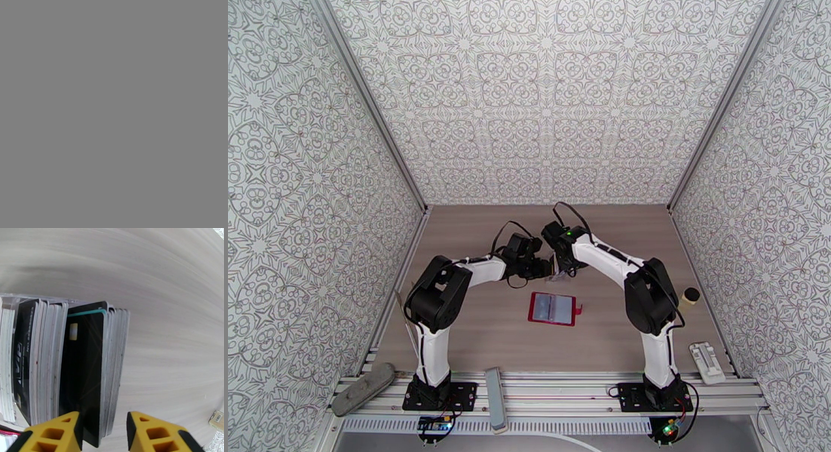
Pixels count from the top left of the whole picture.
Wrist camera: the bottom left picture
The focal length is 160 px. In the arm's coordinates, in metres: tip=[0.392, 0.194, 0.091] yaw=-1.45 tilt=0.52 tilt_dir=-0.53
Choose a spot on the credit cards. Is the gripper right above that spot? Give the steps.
Credit cards: pixel (85, 375)
Spot straight below the gripper: (111, 419)
Gap right in the image ≈ -0.014 m
Gap up in the image ≈ 0.030 m
Image right, in the arm's axes = (cos(yaw), sin(yaw)) = (cos(-1.45), sin(-1.45)) = (0.121, -0.993)
Image up, in the arm's axes = (-sin(yaw), cos(yaw)) = (0.993, 0.121)
Move = gap right × image right + gap up × image up = -0.014 × (0.121, -0.993) + 0.030 × (0.993, 0.121) = (0.028, 0.018) m
Target = tip + move = (0.392, 0.194) + (0.028, 0.018) = (0.420, 0.212) m
Distance to move = √(0.028² + 0.018²) = 0.033 m
Lined up (within 0.02 m)? 0.033 ≥ 0.02, so no
